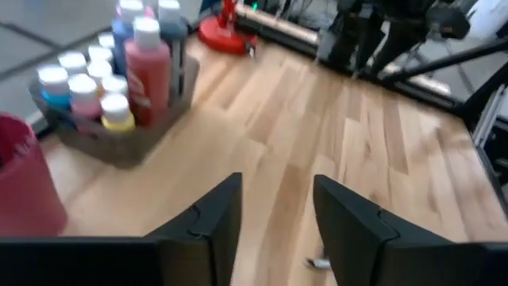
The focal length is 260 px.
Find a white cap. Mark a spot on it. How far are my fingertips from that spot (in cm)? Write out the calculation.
Where the fingertips would meet: at (279, 190), depth ~ 11.0 cm
White cap: at (53, 75), depth ~ 28.3 cm
Forward = object depth - fingertip depth = 28.3 - 11.0 = 17.3 cm
Right of the fingertips ~ -23.5 cm
Down from the fingertips ~ -9.6 cm
Straight-line distance = sqrt(forward**2 + right**2 + down**2) = sqrt(17.3**2 + (-23.5)**2 + (-9.6)**2) = 30.7 cm
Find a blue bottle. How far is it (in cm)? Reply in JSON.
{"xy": [131, 11], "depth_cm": 30.2}
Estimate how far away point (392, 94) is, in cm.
68.3
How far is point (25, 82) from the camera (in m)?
1.535
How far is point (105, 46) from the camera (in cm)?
34.3
